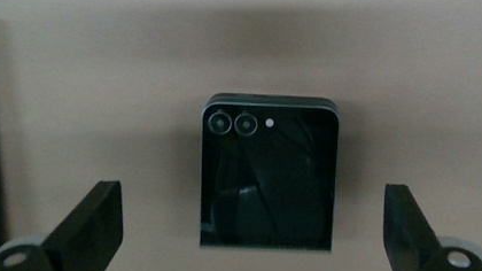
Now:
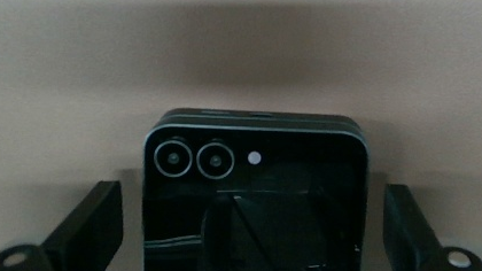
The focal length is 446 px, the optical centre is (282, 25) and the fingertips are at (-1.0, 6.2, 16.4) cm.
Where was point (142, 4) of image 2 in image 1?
[195, 11]
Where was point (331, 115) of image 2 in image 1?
[318, 97]
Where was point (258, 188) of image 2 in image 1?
[271, 141]
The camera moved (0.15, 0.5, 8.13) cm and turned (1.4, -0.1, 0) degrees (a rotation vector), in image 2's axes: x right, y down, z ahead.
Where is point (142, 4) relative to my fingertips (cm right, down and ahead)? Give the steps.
Match in image 1: (195, 11)
Lens distortion: small
With the camera's turn undone = (195, 11) rotated by (-1.4, 0.1, 0) degrees = (196, 22)
Disparity in x = 196 − 142 = 54 px
Pixels from centre = 196 − 282 = -86 px
Depth = (focal length × move right − pixels from centre × move ahead) / disparity = (446 × 0.15 − (-86) × 8.13) / 54 = (66.9 − (-699.18)) / 54 = 766.08 / 54 = 14.2 cm
Right of the camera = (x − centre x) × depth / focal length = (142 − 282) × 14.2 / 446 = -4.5 cm
Down from the camera = (y − centre y) × depth / focal length = (4 − 25) × 14.2 / 446 = -0.7 cm
From the fingertips = (right, down, depth) − fingertips = (-4.5, -0.7, 14.2) − (-1.0, 6.2, 16.4) = (-3.5, -6.9, -2.2) cm
If I closed now, would that point be between the fingertips? no
